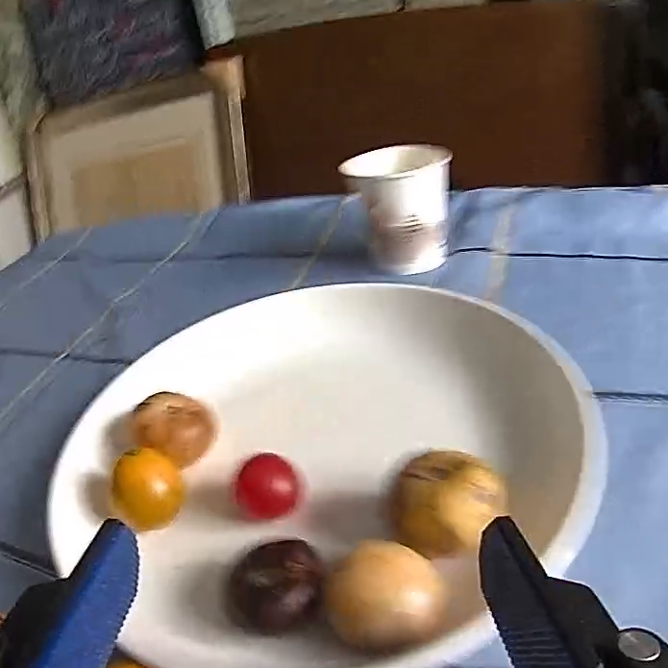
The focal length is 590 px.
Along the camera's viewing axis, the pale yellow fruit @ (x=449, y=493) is 22 centimeters out.
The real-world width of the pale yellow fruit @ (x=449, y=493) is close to 5 centimeters.
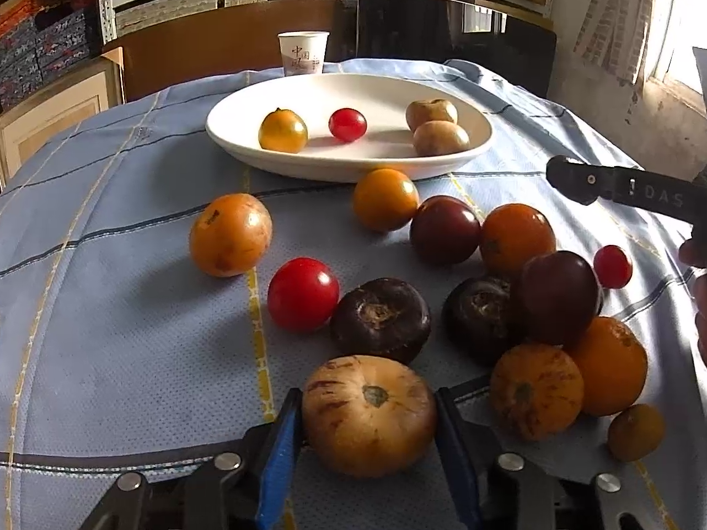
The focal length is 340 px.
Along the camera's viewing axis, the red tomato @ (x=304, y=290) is 14 centimeters out.
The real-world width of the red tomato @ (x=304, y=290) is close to 3 centimeters.
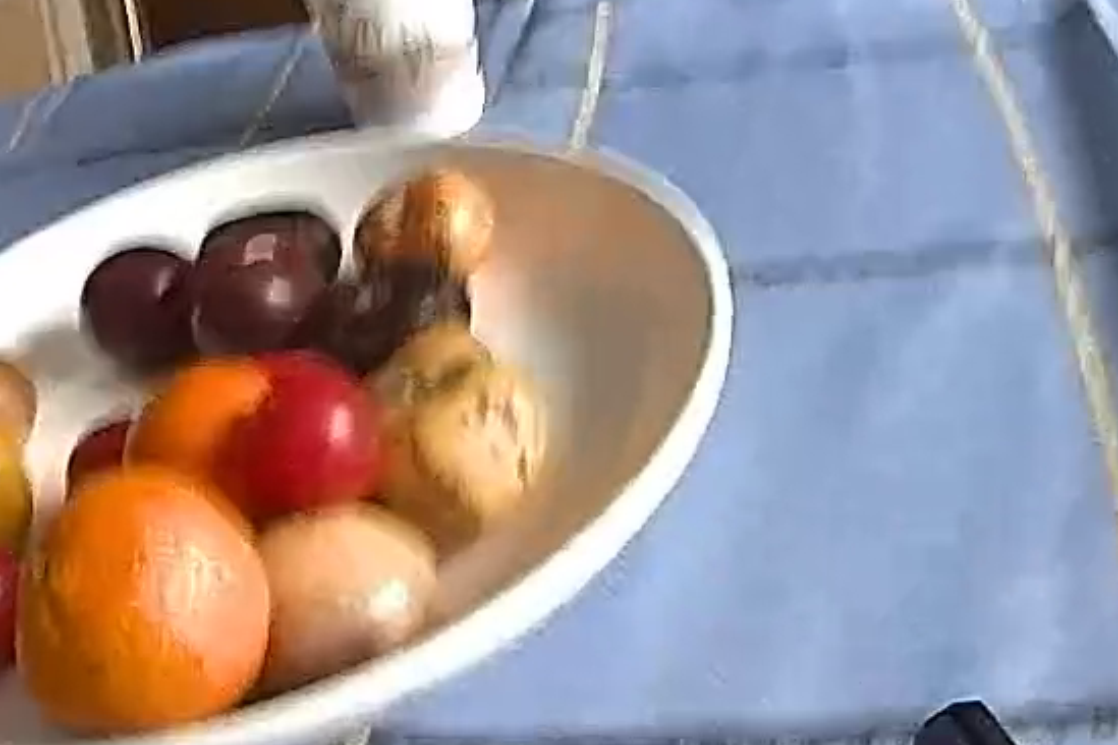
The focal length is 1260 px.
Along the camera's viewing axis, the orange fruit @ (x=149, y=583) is 20 centimeters out.
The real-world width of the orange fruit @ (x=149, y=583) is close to 4 centimeters.
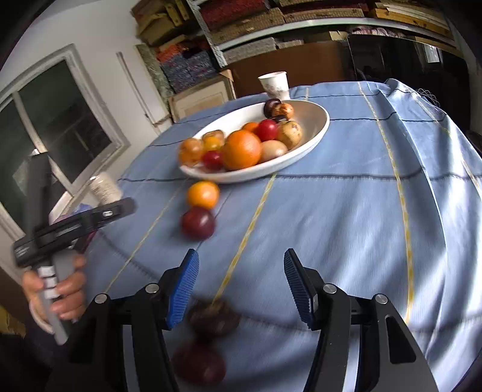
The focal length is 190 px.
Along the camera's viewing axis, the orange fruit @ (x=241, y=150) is 19 centimeters out.
